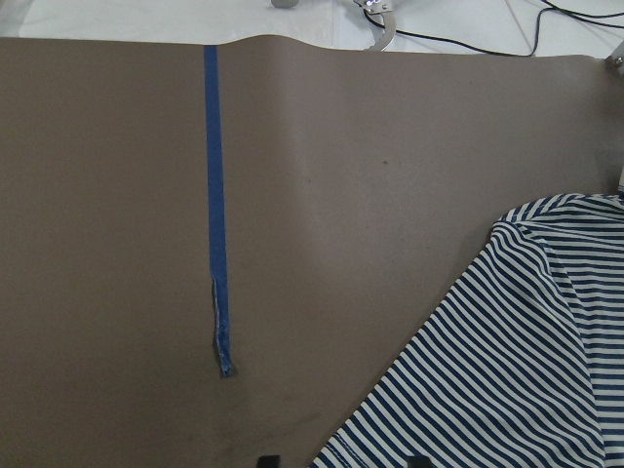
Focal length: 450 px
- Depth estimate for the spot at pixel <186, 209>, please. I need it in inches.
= 11.3
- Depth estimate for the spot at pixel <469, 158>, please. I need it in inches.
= 13.6
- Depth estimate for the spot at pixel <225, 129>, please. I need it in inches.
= 12.7
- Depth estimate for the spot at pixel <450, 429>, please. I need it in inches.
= 9.7
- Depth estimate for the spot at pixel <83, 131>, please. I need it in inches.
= 11.9
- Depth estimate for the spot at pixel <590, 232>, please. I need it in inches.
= 12.9
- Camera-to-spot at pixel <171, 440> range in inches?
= 8.8
